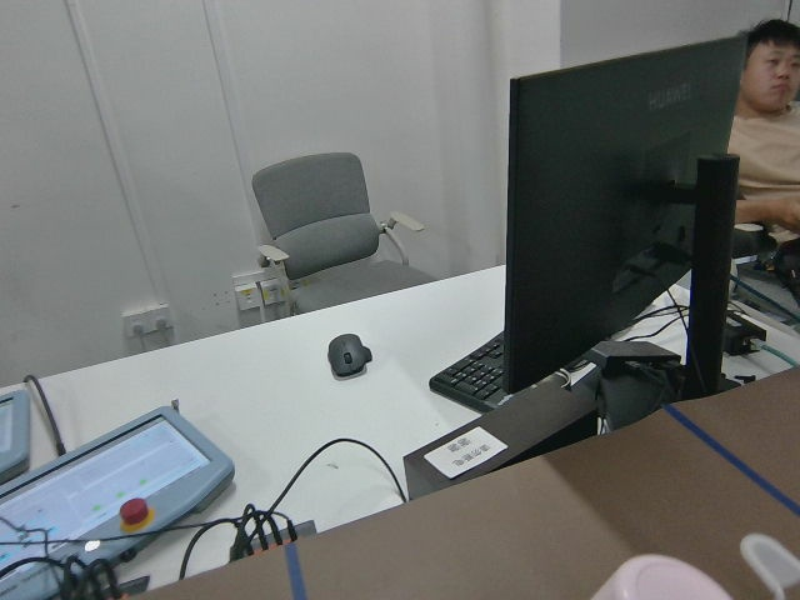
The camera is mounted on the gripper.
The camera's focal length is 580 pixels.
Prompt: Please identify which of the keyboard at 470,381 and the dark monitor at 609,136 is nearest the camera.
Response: The dark monitor is nearer the lens.

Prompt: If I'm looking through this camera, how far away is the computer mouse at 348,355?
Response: I'd say 94.1 cm.

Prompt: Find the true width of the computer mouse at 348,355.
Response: 6.7 cm or so.

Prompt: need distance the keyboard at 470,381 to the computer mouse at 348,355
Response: Roughly 21.2 cm in a straight line.

